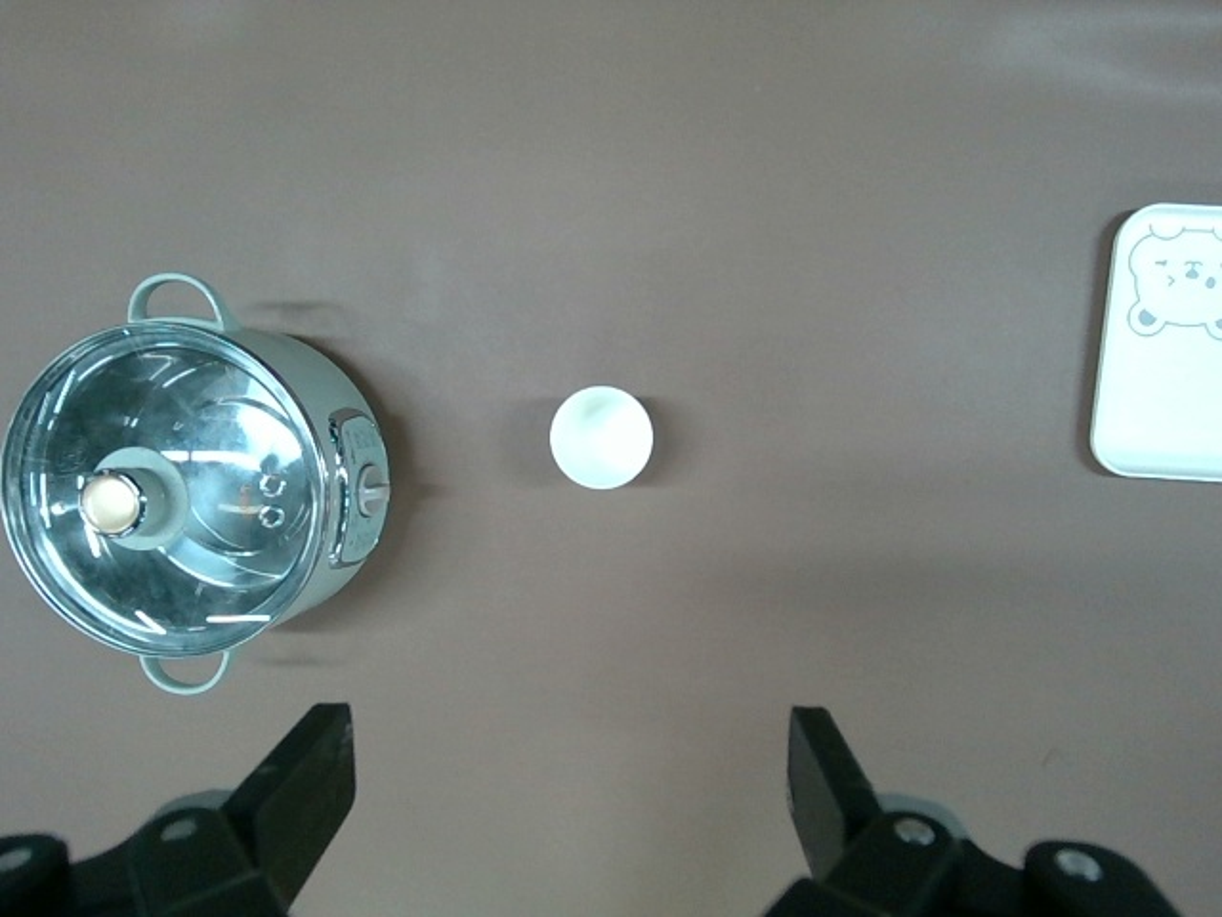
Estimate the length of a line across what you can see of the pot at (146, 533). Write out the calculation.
True size ≈ 26.6 cm
Edges: (59, 613), (318, 353)
Size in the image = sqrt((318 - 59)^2 + (613 - 353)^2) = 367 px
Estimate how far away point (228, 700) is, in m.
0.680
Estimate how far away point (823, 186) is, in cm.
61.2
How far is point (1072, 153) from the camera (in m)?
0.600
